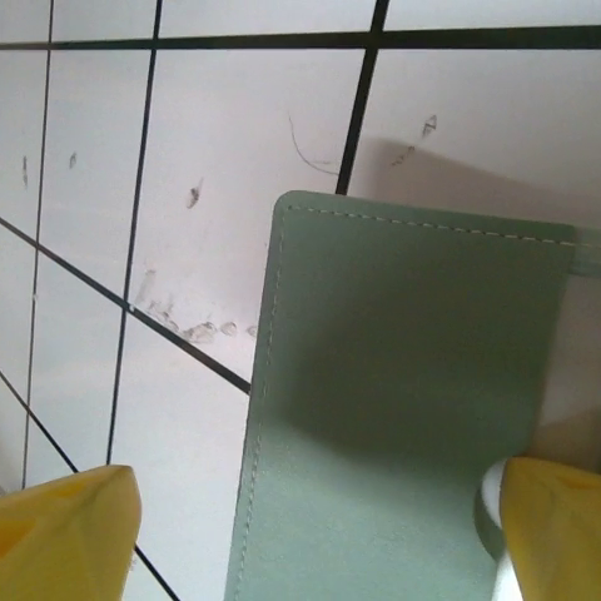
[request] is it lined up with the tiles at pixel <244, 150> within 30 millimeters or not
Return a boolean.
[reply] False
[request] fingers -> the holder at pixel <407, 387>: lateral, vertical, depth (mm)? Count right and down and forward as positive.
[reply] [17, -17, 8]
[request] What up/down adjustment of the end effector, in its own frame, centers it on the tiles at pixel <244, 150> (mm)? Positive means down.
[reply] -48
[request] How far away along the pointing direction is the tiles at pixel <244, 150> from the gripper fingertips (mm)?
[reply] 85
